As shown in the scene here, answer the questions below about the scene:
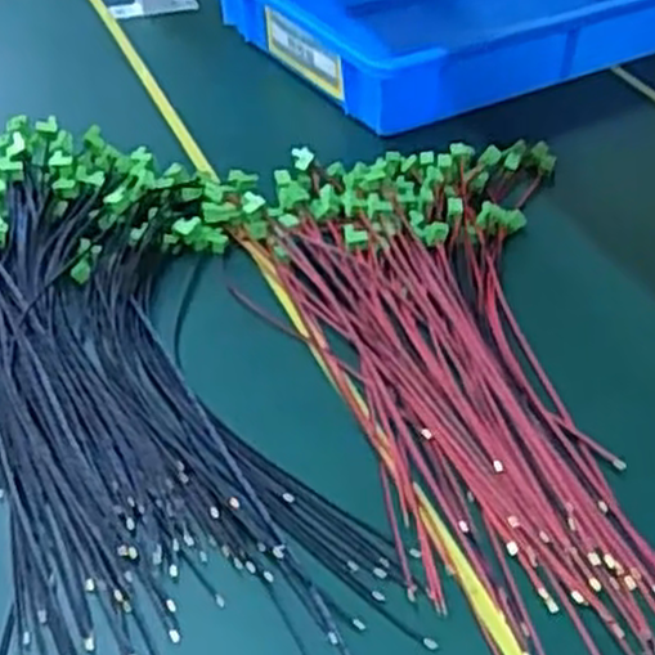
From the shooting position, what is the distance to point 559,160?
0.813 metres

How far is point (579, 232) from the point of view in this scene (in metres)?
0.753

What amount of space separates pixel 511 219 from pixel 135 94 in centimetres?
34.2

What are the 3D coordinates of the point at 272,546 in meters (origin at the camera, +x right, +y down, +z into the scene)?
(-0.027, 0.110, 0.512)

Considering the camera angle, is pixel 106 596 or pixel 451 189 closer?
pixel 106 596

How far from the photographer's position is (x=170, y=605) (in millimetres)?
483

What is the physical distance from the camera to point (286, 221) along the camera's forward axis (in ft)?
2.356

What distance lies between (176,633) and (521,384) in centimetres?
24.8

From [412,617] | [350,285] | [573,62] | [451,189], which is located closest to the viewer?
[412,617]

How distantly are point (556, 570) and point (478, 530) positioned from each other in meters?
0.045

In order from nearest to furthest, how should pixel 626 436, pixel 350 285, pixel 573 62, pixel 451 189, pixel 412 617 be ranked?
pixel 412 617 < pixel 626 436 < pixel 350 285 < pixel 451 189 < pixel 573 62

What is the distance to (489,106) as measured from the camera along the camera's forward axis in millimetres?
873

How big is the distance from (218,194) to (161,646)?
0.345m

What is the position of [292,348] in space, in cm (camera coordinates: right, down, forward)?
(-2.2, 1.3, 63.9)

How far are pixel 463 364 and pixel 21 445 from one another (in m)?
0.256

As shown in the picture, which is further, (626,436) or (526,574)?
(626,436)

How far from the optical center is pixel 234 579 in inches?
19.80

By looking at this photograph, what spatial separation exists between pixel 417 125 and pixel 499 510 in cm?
42.2

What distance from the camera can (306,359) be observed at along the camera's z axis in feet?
2.067

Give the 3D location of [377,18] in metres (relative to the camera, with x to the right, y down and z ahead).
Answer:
(0.053, -0.325, 1.056)

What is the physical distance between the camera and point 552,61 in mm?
900

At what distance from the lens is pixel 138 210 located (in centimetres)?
70.5

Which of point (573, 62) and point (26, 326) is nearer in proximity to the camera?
point (26, 326)
